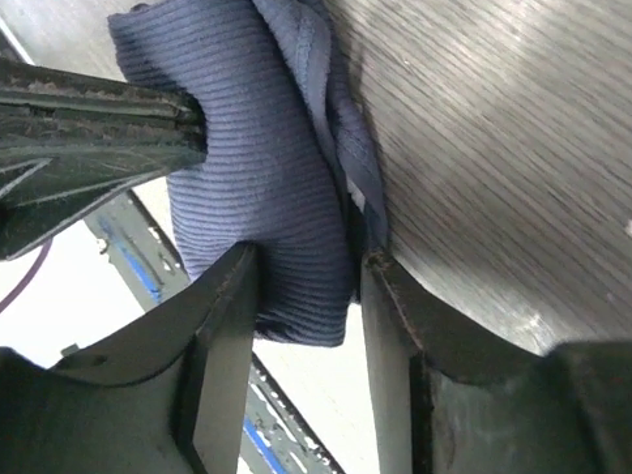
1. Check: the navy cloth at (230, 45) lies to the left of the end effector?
Yep
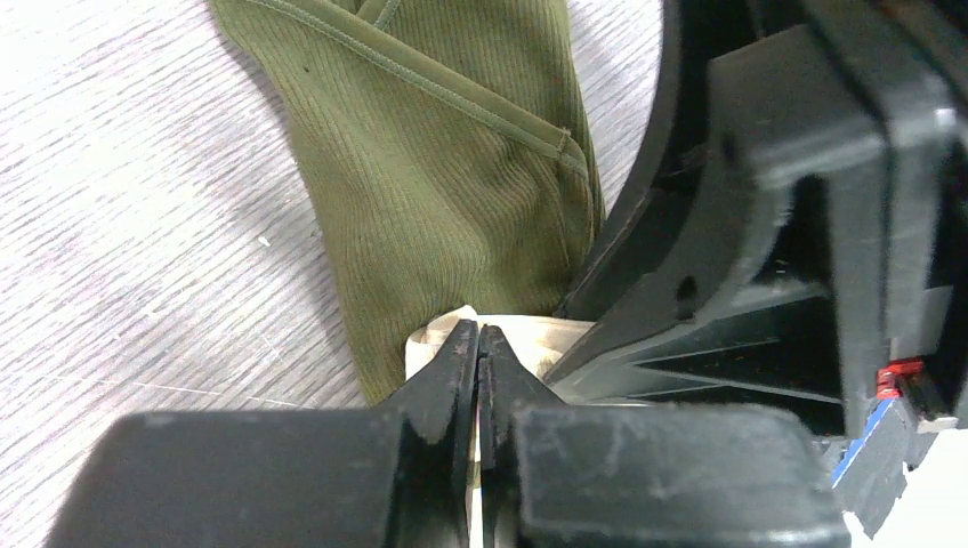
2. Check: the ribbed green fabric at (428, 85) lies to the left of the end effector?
Yep
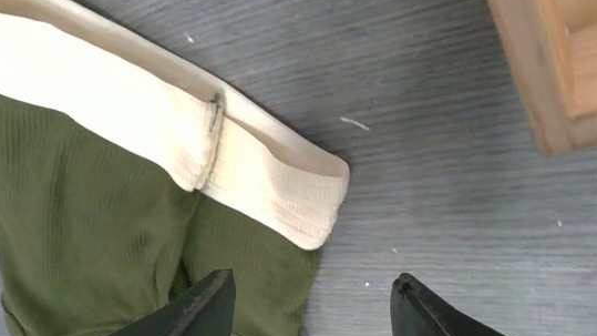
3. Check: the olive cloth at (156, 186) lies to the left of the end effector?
Yep
